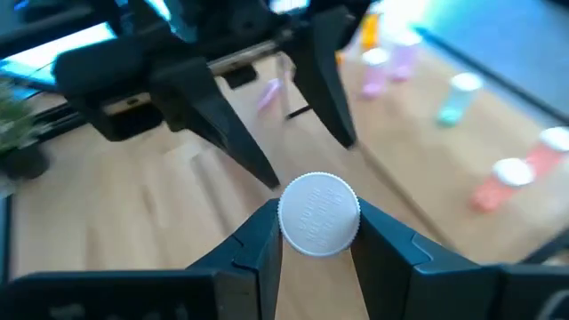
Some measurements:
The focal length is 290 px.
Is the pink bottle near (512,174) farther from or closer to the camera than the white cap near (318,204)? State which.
farther

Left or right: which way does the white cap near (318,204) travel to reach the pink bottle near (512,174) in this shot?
right

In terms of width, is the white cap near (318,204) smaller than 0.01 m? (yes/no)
no

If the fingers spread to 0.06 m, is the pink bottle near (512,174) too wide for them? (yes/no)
no

